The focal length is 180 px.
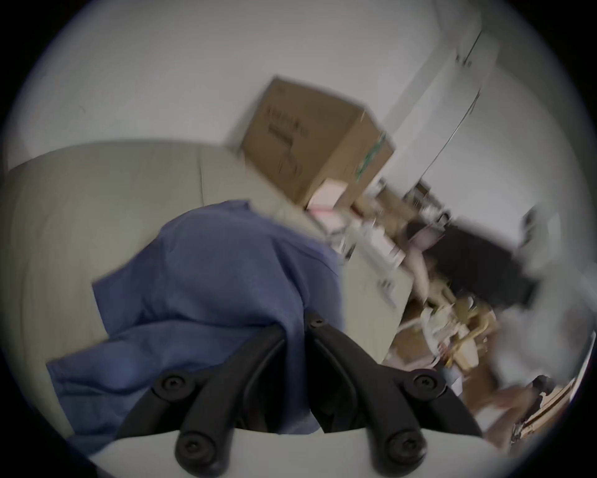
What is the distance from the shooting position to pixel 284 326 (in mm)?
90

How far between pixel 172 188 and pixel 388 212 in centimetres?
146.0

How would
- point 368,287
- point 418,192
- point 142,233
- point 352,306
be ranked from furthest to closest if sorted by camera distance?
point 418,192, point 368,287, point 352,306, point 142,233

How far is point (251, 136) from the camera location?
0.82 metres

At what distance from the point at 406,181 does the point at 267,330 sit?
2637 millimetres

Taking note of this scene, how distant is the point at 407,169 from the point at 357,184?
1.75m

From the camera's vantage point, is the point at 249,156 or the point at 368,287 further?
the point at 249,156

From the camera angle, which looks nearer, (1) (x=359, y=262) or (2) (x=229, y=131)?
(1) (x=359, y=262)

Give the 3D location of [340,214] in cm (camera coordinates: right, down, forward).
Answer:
(21.5, -12.9, 88.9)

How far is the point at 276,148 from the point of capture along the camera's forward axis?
2.375 ft

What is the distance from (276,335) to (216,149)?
944mm

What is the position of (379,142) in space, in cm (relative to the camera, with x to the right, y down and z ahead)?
(38.5, -46.2, 70.4)

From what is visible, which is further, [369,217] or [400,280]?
[369,217]

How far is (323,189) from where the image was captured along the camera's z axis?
2.414ft

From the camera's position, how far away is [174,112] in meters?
0.54

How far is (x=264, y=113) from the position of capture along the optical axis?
0.74 m

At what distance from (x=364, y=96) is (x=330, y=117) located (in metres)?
0.98

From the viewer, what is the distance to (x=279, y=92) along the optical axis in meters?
0.66

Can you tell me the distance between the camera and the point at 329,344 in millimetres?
71

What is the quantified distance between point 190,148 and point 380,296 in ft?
3.31

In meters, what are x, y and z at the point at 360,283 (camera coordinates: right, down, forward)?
(0.205, 0.144, 0.554)

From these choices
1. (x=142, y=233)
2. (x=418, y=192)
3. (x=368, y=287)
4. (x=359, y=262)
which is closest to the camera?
(x=142, y=233)

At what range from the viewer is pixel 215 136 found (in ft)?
2.63
